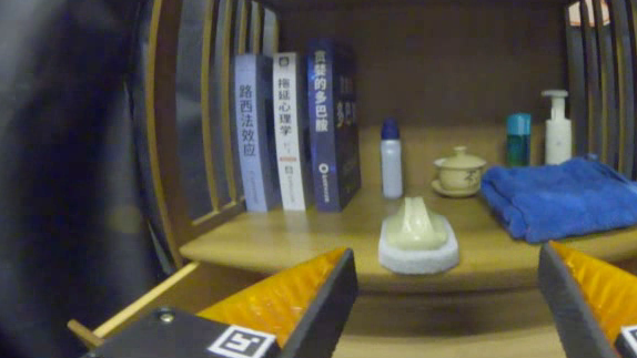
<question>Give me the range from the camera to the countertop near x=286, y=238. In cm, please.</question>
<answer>42.9</answer>
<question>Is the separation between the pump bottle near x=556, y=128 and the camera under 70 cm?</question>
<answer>Yes.</answer>
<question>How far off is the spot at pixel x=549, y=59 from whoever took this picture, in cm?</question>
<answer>50.3</answer>
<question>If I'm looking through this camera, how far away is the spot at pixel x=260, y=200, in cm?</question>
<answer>52.6</answer>
